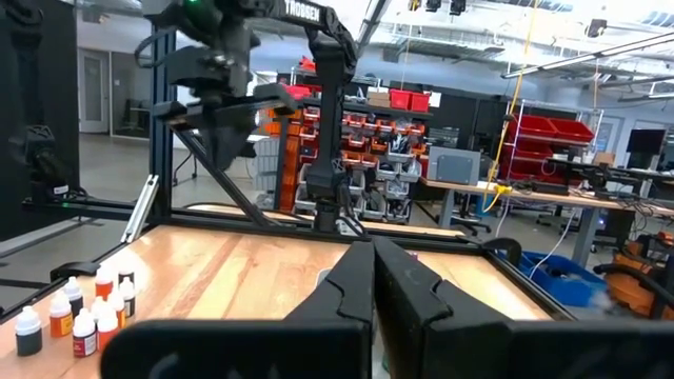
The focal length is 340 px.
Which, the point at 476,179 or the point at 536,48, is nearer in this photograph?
the point at 476,179

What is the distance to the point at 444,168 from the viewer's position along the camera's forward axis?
2287mm

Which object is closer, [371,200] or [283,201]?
[371,200]

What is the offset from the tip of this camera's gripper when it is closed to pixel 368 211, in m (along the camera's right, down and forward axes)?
(0.185, 0.117, 2.195)

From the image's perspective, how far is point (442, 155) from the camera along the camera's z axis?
2280mm

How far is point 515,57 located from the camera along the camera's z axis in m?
4.620

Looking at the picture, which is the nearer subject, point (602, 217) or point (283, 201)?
point (283, 201)

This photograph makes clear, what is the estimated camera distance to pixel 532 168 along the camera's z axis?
12.129 ft

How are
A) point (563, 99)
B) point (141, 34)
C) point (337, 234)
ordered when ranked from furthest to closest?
point (563, 99), point (141, 34), point (337, 234)

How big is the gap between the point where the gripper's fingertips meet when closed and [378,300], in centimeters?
2.1

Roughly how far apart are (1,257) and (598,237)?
4.885m

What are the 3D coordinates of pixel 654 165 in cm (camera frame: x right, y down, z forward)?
(323.6, -25.8, 347.6)

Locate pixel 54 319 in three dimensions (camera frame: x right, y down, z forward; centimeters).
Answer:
(-30.6, 13.8, 36.4)

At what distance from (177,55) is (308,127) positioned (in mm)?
1975

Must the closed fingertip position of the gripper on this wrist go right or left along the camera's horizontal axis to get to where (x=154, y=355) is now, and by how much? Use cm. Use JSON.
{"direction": "left", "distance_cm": 3.1}

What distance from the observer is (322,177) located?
717 mm

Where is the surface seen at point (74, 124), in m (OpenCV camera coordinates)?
(-2.025, -0.506, 2.591)

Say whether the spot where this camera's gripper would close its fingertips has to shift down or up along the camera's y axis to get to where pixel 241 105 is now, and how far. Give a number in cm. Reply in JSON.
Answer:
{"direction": "up", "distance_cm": 12.3}

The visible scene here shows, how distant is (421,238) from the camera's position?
800 mm

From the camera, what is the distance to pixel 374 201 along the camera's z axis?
232.9cm

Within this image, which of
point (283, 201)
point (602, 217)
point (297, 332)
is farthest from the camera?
point (602, 217)

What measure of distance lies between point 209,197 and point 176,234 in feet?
9.165

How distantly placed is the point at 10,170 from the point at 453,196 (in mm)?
2928

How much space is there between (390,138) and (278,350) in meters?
2.295

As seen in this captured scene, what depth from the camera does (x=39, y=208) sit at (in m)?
0.709

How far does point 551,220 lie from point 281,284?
184.40 inches

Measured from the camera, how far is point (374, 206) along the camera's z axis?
233.2cm
